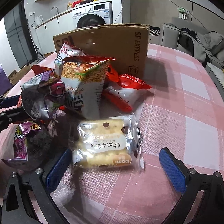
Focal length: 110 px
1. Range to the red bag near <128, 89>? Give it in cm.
About 17 cm
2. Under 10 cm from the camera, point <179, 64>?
No
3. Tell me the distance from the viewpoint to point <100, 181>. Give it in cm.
About 11 cm
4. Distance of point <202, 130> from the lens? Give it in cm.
About 15 cm
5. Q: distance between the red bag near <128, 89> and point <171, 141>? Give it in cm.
About 11 cm
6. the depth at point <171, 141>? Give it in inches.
About 6 in
